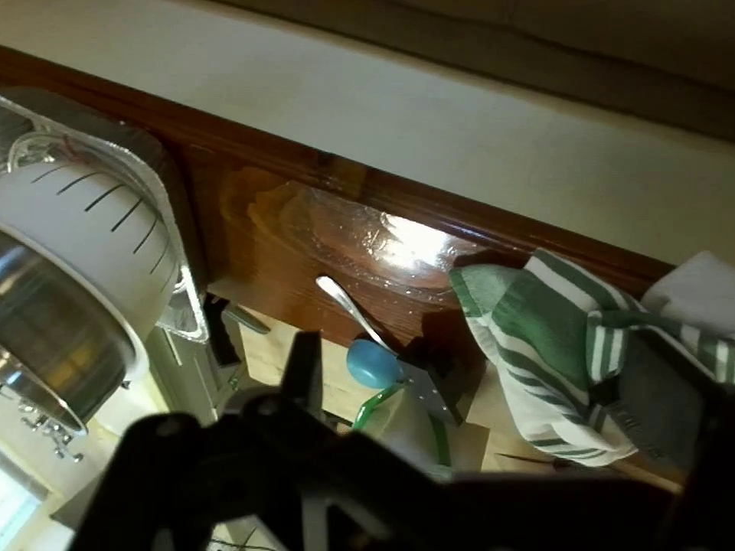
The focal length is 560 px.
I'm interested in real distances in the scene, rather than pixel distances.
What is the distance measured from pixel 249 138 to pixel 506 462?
2.681ft

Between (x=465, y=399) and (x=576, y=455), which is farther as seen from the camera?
(x=465, y=399)

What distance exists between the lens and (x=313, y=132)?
0.699 metres

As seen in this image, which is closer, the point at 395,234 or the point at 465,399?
the point at 395,234

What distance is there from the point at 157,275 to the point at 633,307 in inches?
17.65

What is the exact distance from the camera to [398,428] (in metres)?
0.812

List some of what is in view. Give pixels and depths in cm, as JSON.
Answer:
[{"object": "spoon", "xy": [352, 305], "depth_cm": 62.1}, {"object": "brown wooden counter", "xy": [251, 245], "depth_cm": 62.7}, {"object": "green-striped towel", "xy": [550, 328], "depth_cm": 42.6}, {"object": "foil tray", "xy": [171, 199], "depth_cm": 57.2}, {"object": "white colander", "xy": [99, 222], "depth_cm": 53.5}]

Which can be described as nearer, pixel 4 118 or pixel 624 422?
pixel 624 422

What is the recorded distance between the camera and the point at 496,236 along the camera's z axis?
0.480m

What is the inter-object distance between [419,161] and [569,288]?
1.013 ft

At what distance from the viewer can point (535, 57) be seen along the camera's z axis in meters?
0.725

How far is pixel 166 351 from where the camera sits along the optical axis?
1690 millimetres

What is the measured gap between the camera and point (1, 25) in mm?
819

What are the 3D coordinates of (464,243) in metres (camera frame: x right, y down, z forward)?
(0.086, -0.028, 0.496)

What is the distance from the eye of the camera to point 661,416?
0.138 m

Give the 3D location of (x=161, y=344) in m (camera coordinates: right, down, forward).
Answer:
(-0.599, 0.202, 1.639)

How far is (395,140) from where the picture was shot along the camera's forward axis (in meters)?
0.696

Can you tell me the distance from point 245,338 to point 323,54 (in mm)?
616
